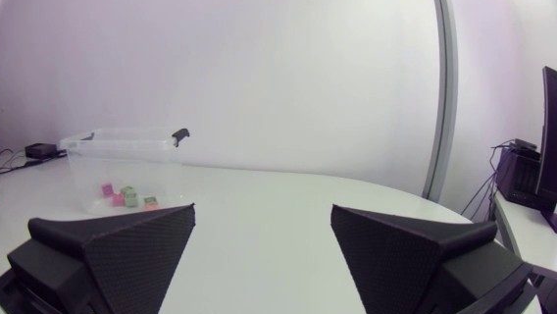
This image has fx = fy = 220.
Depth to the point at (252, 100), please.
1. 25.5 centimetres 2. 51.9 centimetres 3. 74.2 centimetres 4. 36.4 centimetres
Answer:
3
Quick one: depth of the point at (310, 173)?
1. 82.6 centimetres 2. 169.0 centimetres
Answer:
1
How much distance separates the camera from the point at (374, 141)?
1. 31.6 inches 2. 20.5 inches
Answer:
1
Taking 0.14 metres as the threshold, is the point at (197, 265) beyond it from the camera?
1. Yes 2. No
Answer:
1
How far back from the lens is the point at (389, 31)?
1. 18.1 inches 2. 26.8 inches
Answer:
2
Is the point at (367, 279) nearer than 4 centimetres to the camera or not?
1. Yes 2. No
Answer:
2
